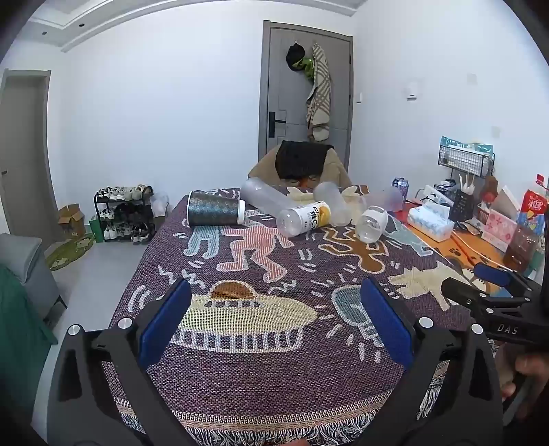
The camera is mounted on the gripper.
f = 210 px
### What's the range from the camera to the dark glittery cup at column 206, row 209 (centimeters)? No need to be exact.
It's 47 centimeters away.

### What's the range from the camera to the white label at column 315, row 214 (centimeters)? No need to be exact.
It's 48 centimeters away.

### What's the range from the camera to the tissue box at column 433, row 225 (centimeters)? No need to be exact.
It's 47 centimeters away.

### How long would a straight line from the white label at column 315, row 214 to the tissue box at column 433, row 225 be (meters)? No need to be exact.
It's about 0.36 meters.

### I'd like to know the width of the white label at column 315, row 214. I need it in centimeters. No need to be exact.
My estimate is 6 centimeters.

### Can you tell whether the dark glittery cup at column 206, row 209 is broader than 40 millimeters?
yep

